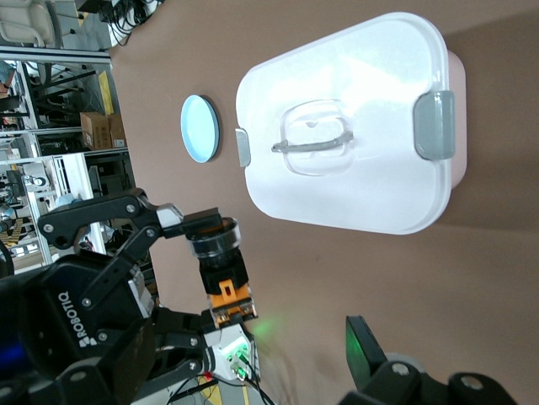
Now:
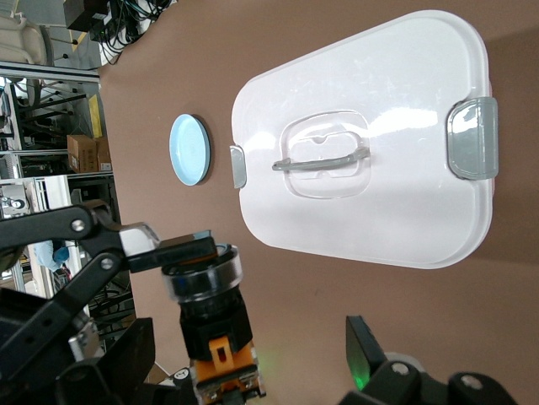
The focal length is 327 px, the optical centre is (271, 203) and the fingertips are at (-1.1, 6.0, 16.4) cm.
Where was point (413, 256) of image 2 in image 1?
[389, 224]
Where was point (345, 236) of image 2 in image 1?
[334, 208]
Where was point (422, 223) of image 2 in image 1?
[395, 196]
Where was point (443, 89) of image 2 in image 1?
[410, 83]
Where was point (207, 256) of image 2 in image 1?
[216, 226]
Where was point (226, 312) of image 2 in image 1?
[230, 264]
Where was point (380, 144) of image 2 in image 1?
[361, 129]
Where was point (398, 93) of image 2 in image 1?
[375, 85]
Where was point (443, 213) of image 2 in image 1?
[411, 188]
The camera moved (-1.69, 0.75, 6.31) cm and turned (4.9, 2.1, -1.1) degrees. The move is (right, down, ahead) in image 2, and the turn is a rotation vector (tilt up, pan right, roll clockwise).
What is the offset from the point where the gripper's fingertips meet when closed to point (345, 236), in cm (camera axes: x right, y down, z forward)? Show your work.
Match in image 1: (334, 208)
Lens distortion: small
Corrected for the turn = (334, 208) rotated by (-4.9, -2.1, 1.1) degrees = (322, 237)
Parallax in x = 322 - 345 = -23 px
Pixels from centre = 322 - 271 = 51 px
Depth = (focal length · move right - pixels from centre · move ahead) / parallax = (327 · (-1.69) - 51 · 6.31) / (-23) = (-552.63 - 321.81) / (-23) = -874.44 / (-23) = 38.0 cm
Right of the camera = (x - centre x) · depth / focal length = (345 - 271) · 38.0 / 327 = 8.6 cm
Down from the camera = (y - centre y) · depth / focal length = (236 - 203) · 38.0 / 327 = 3.8 cm
From the fingertips = (right, down, depth) - fingertips = (8.6, 3.8, 38.0) - (-1.1, 6.0, 16.4) = (9.7, -2.2, 21.6) cm
Would the fingertips close on that exact spot? no
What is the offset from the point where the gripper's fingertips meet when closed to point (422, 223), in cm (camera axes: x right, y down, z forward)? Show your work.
Match in image 1: (395, 196)
Lens distortion: small
Corrected for the turn = (395, 196) rotated by (-4.9, -2.1, 1.1) degrees = (382, 226)
Parallax in x = 382 - 422 = -40 px
Pixels from centre = 382 - 271 = 111 px
Depth = (focal length · move right - pixels from centre · move ahead) / parallax = (327 · (-1.69) - 111 · 6.31) / (-40) = (-552.63 - 700.41) / (-40) = -1253.04 / (-40) = 31.3 cm
Right of the camera = (x - centre x) · depth / focal length = (422 - 271) · 31.3 / 327 = 14.5 cm
Down from the camera = (y - centre y) · depth / focal length = (223 - 203) · 31.3 / 327 = 1.9 cm
From the fingertips = (right, down, depth) - fingertips = (14.5, 1.9, 31.3) - (-1.1, 6.0, 16.4) = (15.6, -4.1, 14.9) cm
Would the fingertips close on that exact spot? no
